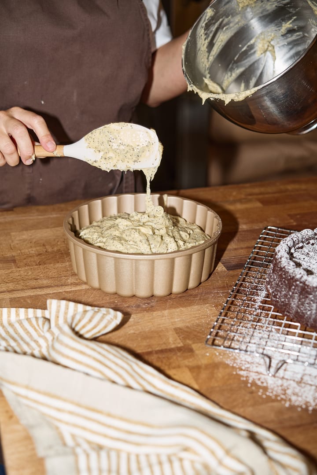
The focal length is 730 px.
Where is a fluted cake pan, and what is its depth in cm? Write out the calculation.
Pixel: (139, 264)
Edge pixels: (69, 247), (215, 252)
Apparent span = sqrt((215 - 69)^2 + (252 - 247)^2) = 146 px
Physical span ≈ 20.7 cm
Depth = focal length * physical span / apparent span = 730 * 20.7 / 146 = 103.5 cm
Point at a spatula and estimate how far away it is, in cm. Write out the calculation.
Pixel: (113, 148)
Edge pixels: (34, 150), (161, 145)
Apparent span = sqrt((161 - 34)^2 + (150 - 145)^2) = 127 px
Physical span ≈ 19.2 cm
Depth = focal length * physical span / apparent span = 730 * 19.2 / 127 = 110.4 cm
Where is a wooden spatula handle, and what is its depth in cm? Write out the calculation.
Pixel: (48, 154)
Edge pixels: (34, 151), (63, 152)
Apparent span = sqrt((63 - 34)^2 + (152 - 151)^2) = 29 px
Physical span ≈ 4.3 cm
Depth = focal length * physical span / apparent span = 730 * 4.3 / 29 = 108.2 cm
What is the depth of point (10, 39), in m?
1.206
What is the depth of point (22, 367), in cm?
86.9
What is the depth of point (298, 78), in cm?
96.7
